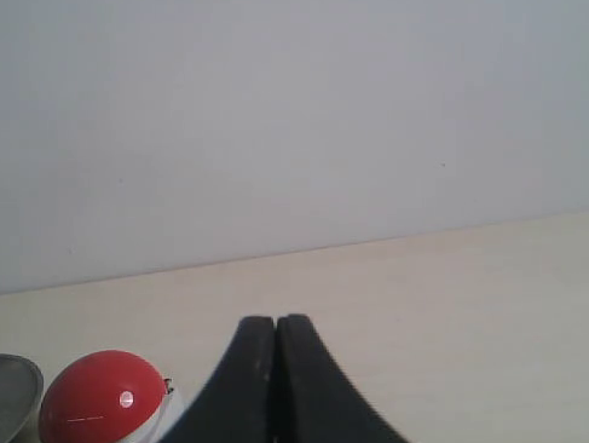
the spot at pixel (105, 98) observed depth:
627 millimetres
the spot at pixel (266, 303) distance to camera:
600 millimetres
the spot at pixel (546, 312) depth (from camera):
511 millimetres
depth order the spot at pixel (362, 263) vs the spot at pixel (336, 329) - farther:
The spot at pixel (362, 263)
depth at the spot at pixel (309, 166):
655 millimetres
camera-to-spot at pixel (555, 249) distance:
603 millimetres
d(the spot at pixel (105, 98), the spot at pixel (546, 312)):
473 millimetres
